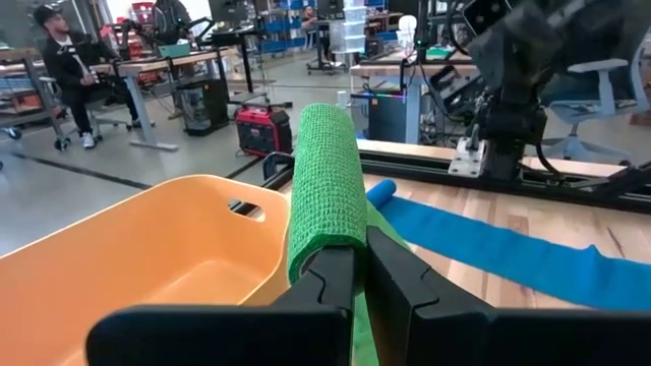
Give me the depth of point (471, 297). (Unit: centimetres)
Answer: Approximately 6.3 cm.
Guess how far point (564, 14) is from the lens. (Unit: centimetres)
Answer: It's 31.9 cm away.
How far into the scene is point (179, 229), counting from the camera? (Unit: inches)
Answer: It's roughly 16.0 in from the lens.
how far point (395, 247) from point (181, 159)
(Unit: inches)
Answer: It's about 128.5 in.
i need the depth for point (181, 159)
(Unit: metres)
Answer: Roughly 3.038 m.
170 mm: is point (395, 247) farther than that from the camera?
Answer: no
